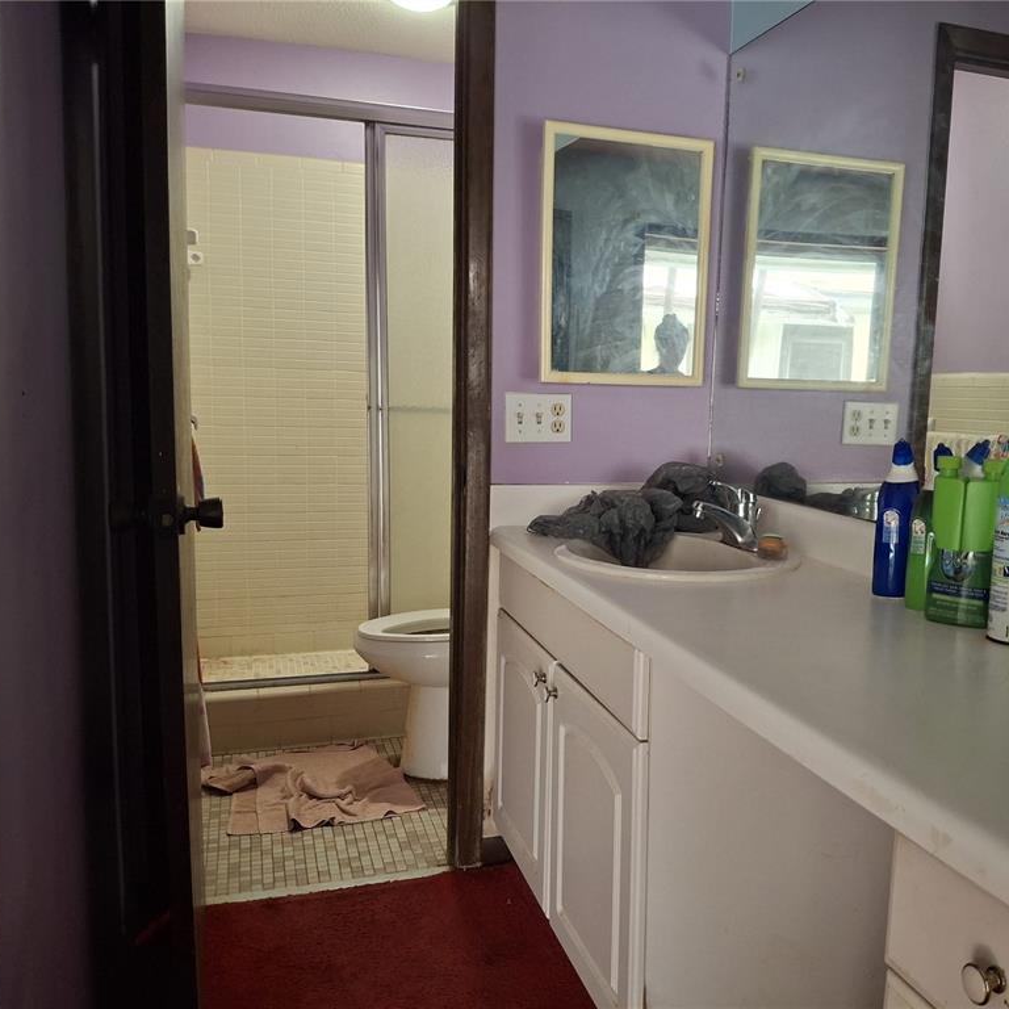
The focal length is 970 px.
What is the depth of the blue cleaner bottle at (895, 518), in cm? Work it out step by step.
Edge pixels: (905, 439), (882, 597)
True span ≈ 27.0 cm
Span in pixels = √((905 - 882)² + (597 - 439)²) = 160 px
Depth = focal length × true span / span in pixels = 970 × 27.0 / 160 = 163.7 cm
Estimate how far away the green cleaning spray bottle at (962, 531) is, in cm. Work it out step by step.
Edge pixels: (966, 459), (953, 625)
True span ≈ 24.8 cm
Span in pixels = √((966 - 953)² + (625 - 459)²) = 167 px
Depth = focal length × true span / span in pixels = 970 × 24.8 / 167 = 144.0 cm
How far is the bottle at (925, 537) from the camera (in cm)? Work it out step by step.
Edge pixels: (942, 443), (909, 609)
True span ≈ 26.9 cm
Span in pixels = √((942 - 909)² + (609 - 443)²) = 169 px
Depth = focal length × true span / span in pixels = 970 × 26.9 / 169 = 154.4 cm
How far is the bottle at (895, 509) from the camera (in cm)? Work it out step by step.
Edge pixels: (905, 439), (882, 597)
True span ≈ 27.1 cm
Span in pixels = √((905 - 882)² + (597 - 439)²) = 160 px
Depth = focal length × true span / span in pixels = 970 × 27.1 / 160 = 164.3 cm
